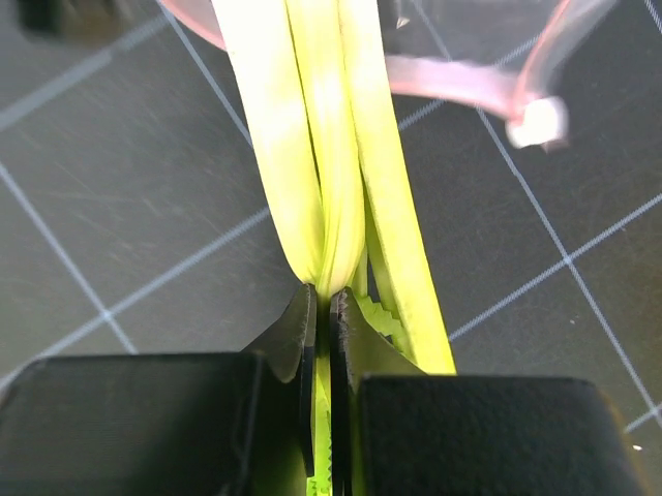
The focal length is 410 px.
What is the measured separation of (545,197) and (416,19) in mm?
114

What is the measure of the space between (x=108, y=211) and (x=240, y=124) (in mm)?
78

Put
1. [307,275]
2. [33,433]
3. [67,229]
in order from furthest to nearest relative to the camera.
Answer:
[67,229]
[307,275]
[33,433]

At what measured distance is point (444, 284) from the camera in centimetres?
21.3

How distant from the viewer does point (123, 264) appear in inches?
7.85

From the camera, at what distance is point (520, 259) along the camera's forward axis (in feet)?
0.707

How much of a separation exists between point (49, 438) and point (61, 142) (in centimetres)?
20.4

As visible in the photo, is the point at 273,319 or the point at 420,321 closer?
the point at 420,321

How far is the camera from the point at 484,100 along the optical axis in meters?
0.208

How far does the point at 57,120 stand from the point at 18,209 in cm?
4.7

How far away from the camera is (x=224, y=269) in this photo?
204 millimetres

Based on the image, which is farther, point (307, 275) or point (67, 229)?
point (67, 229)

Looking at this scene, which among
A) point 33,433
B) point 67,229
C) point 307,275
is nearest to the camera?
point 33,433

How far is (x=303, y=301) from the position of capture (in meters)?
0.120

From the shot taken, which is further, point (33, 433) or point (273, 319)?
point (273, 319)

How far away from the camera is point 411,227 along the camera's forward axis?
0.478ft

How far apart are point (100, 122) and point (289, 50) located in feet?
0.378

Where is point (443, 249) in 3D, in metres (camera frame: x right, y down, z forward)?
(0.058, 0.001, 0.212)

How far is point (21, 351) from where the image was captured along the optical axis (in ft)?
0.652

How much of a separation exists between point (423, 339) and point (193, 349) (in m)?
0.120

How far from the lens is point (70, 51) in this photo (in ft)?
0.624

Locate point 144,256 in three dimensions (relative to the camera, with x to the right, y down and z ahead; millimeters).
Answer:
(-93, 5, 200)

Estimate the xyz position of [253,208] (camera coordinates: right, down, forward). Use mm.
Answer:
(-39, -20, 203)
